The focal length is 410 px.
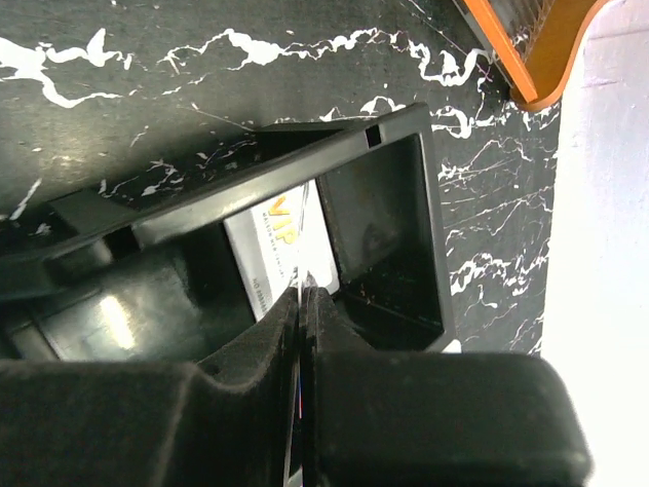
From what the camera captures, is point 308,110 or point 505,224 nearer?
point 308,110

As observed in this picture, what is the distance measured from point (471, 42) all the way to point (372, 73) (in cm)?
10.8

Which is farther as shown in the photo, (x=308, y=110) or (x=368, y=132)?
(x=308, y=110)

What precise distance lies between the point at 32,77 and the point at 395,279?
17.5 centimetres

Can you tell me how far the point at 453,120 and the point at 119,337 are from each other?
26.1cm

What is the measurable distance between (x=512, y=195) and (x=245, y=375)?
374mm

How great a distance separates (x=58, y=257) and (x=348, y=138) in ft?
0.296

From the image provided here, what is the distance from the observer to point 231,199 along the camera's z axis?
0.371 feet

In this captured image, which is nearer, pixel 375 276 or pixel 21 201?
pixel 21 201

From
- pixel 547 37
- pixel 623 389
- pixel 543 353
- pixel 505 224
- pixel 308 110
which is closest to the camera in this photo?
pixel 308 110

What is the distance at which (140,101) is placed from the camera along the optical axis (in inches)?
6.51

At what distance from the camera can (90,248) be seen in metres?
0.093

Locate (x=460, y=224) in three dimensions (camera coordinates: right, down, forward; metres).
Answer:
(0.112, -0.016, 0.333)

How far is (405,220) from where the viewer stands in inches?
7.44

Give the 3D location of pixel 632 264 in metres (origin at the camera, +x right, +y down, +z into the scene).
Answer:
(0.325, 0.022, 0.422)

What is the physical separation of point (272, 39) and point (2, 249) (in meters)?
0.147

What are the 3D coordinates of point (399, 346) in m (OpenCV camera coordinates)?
(0.038, 0.051, 0.201)

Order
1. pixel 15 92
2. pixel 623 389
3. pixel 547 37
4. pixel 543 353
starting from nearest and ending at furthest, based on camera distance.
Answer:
pixel 15 92
pixel 547 37
pixel 623 389
pixel 543 353

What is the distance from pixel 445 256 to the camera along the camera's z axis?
0.619ft

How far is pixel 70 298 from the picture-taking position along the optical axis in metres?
0.161

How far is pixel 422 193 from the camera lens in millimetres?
173

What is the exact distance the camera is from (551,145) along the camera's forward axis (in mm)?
416

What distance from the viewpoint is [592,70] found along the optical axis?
40.9 centimetres
